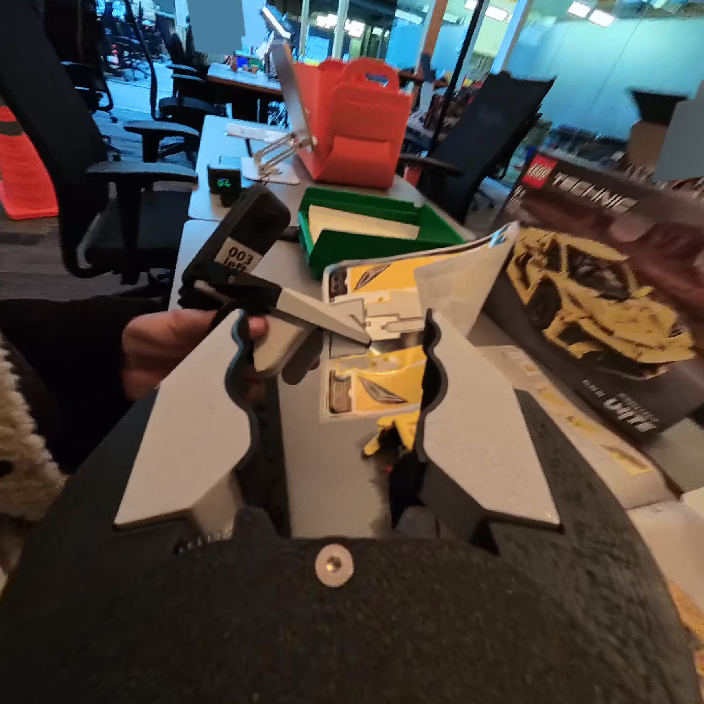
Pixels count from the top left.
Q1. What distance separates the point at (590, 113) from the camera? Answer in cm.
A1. 370.1 cm.

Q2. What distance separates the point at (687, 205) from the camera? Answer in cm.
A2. 38.1 cm.

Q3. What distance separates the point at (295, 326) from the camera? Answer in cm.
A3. 20.8 cm.

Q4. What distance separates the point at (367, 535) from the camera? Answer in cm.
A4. 29.1 cm.

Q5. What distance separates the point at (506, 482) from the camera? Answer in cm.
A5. 6.7 cm.

